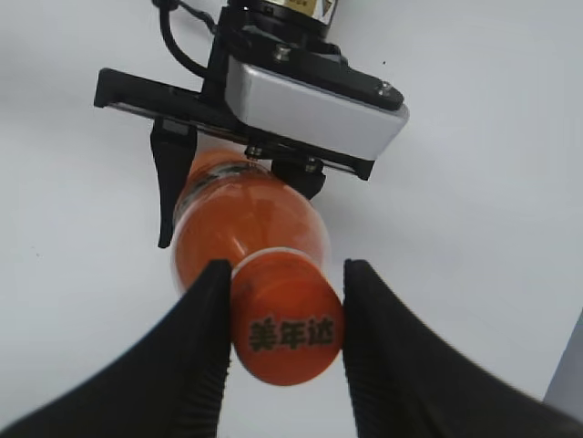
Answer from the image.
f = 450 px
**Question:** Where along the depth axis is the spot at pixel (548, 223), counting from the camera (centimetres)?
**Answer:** 42.7cm.

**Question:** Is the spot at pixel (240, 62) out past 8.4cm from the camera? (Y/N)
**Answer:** Y.

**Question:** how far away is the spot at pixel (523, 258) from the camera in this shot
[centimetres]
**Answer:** 42.7cm.

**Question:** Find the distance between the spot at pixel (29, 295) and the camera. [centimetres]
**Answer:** 32.4cm.

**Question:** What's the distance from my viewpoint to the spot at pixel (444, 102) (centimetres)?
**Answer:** 37.8cm.

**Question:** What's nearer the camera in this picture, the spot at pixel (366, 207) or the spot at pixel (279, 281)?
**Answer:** The spot at pixel (279, 281).

